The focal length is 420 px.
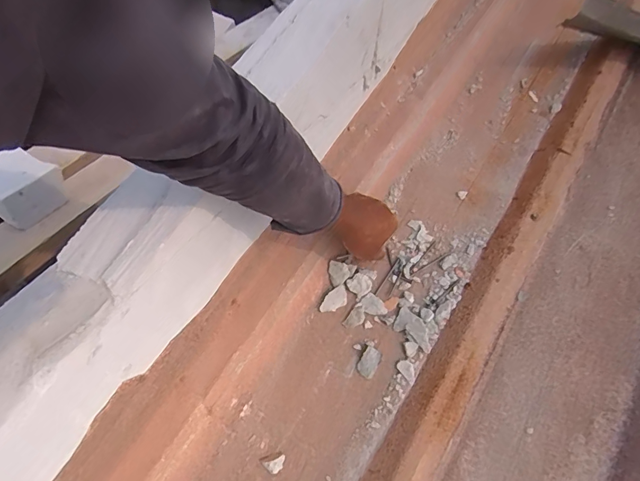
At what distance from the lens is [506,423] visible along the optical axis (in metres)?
0.578

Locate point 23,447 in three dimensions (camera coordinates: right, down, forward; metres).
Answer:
(-0.266, 0.185, 0.378)

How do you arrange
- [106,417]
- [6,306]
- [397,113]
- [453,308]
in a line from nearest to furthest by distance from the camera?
[6,306]
[106,417]
[453,308]
[397,113]

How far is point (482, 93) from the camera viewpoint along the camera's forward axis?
86.5cm

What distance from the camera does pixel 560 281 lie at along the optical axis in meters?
0.666

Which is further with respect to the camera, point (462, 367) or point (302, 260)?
point (302, 260)

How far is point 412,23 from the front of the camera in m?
0.810

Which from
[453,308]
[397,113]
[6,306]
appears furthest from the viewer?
[397,113]

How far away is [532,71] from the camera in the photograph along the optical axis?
34.76 inches

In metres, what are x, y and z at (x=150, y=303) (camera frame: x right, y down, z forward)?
(-0.182, 0.067, 0.451)

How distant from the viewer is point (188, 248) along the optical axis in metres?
0.474

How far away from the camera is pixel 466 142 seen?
81.3 centimetres

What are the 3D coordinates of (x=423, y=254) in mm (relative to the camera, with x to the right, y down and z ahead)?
(170, 23, 700)

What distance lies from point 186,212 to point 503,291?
0.475 m

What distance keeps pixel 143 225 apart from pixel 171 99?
8.10 inches

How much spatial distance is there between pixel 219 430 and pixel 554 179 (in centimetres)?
66.4

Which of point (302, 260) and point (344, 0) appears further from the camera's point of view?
point (302, 260)

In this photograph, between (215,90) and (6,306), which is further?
(6,306)

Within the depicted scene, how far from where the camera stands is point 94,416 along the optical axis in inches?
17.69

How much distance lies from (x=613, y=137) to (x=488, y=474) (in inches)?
24.22

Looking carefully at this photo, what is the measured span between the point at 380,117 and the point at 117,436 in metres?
0.656

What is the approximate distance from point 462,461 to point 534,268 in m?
0.308

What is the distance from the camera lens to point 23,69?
0.606 ft
